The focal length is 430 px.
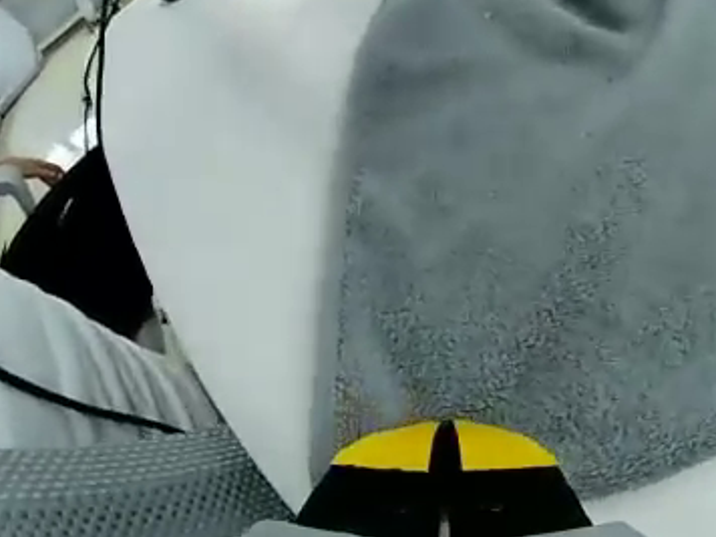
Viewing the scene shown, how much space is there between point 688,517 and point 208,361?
0.593ft

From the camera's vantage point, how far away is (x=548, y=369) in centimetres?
12.0

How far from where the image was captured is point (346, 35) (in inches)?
8.78

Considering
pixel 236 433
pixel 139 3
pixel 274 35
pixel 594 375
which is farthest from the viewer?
pixel 139 3

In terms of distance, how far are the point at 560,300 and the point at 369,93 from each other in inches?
5.16

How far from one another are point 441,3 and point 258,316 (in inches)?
7.85

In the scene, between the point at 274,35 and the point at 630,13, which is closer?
the point at 630,13

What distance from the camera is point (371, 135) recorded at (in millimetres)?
181

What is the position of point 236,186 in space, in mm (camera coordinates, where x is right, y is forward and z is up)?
(-59, 196, 38)

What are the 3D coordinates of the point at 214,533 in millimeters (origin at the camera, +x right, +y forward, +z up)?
(-51, 114, -87)

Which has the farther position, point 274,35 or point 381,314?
point 274,35

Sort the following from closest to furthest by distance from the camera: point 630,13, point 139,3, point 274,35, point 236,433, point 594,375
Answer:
point 594,375, point 236,433, point 630,13, point 274,35, point 139,3

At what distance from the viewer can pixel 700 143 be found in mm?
128

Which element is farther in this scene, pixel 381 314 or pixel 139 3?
pixel 139 3

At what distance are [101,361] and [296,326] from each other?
0.444 feet

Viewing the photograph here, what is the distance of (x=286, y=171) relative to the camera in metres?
0.188

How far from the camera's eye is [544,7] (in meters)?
0.188

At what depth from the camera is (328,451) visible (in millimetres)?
133

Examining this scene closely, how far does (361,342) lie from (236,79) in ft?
0.606

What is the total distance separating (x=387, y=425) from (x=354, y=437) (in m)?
0.012

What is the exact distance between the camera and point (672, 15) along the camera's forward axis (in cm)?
16.1

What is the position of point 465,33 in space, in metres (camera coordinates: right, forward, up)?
(0.053, 0.193, 0.123)

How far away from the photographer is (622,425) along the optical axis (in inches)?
4.14
